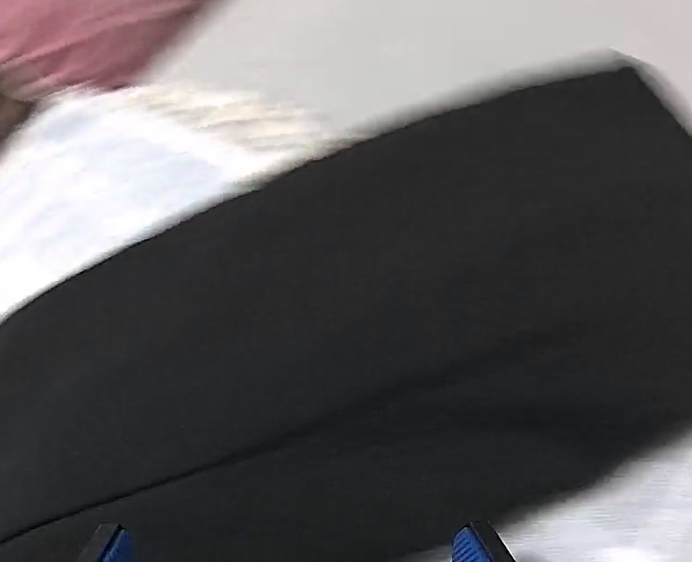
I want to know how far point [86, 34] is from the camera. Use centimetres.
41.1 cm from the camera.
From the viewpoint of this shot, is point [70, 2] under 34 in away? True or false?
True.
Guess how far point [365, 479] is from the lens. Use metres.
0.155 m from the camera.
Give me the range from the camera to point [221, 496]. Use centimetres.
That's 15.9 cm.
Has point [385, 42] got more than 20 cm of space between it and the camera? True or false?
True.
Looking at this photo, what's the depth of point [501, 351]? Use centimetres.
Roughly 16.5 cm.
